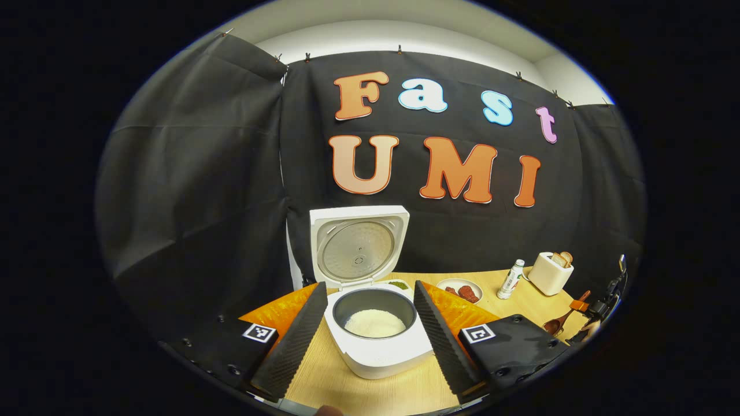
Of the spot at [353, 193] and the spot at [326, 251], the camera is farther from the spot at [353, 193].
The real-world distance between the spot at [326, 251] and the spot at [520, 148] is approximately 979mm.
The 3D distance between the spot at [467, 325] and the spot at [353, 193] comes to 802mm.
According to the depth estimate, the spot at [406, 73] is 639mm from the camera.
